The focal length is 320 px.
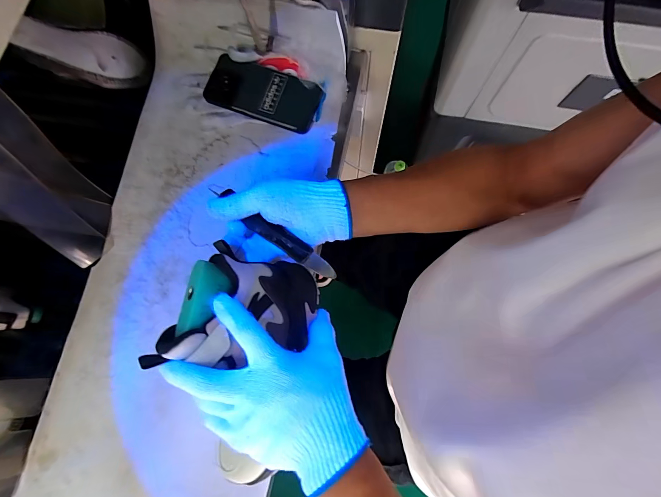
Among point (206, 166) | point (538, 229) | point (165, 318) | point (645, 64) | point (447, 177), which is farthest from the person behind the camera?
point (645, 64)

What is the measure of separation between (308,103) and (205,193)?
0.196 m

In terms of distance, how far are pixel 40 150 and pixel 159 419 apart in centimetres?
33.5

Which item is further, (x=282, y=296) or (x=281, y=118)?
(x=281, y=118)

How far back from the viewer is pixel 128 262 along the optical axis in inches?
17.33

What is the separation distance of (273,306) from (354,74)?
1.425ft

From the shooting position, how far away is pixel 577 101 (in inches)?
24.49

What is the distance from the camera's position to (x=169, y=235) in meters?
0.448

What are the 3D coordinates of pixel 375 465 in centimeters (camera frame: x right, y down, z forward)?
(3.9, 19.1, 28.7)

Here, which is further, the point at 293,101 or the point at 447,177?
the point at 293,101

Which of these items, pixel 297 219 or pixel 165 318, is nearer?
pixel 297 219

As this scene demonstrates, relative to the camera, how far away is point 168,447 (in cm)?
38.7

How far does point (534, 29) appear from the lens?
50.4 cm

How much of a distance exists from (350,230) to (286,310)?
11.6 cm

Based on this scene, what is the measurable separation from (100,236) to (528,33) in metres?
0.711

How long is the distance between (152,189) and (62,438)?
0.330 m

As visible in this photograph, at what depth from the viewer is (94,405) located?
40.2cm

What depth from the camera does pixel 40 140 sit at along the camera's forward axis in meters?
0.346

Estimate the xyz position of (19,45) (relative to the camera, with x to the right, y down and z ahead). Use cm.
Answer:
(-46.2, -30.0, 47.4)

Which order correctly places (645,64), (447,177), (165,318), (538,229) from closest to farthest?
1. (538,229)
2. (447,177)
3. (165,318)
4. (645,64)

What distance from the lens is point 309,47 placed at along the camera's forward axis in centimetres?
46.6

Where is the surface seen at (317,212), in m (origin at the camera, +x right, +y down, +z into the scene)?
(-0.015, -0.040, 0.360)

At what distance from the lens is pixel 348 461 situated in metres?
0.278
